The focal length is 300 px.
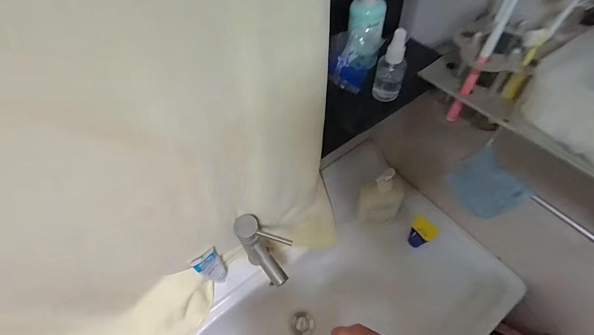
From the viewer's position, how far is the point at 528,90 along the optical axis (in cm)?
33.9

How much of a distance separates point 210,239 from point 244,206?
0.271 ft

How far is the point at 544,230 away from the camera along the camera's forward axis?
510 mm

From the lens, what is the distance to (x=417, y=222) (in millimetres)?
643

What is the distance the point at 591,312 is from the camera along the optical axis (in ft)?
1.693

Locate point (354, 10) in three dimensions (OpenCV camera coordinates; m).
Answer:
(0.081, -0.219, 0.415)

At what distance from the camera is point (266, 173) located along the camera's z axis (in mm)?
505

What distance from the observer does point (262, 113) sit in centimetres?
39.6

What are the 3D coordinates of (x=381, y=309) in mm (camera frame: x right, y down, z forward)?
(206, 346, 720)

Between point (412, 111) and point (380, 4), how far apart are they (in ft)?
1.162

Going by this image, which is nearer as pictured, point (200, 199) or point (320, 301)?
point (200, 199)

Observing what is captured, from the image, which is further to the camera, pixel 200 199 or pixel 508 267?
pixel 508 267

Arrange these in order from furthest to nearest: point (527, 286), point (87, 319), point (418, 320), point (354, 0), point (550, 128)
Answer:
point (418, 320) → point (527, 286) → point (87, 319) → point (354, 0) → point (550, 128)

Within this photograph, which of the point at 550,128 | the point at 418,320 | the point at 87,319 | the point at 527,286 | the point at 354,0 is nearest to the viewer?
the point at 550,128

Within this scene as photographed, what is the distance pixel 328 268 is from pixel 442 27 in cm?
57.8

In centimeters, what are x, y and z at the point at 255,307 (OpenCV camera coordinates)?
(-10.3, 34.7, 73.5)

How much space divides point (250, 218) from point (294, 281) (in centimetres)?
27.7

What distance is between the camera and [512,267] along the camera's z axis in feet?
2.013

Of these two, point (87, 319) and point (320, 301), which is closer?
point (87, 319)

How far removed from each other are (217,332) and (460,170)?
25.16 inches

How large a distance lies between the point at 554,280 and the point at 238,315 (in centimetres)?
66.1

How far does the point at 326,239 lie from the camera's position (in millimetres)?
758

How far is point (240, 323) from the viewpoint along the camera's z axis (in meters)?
0.721
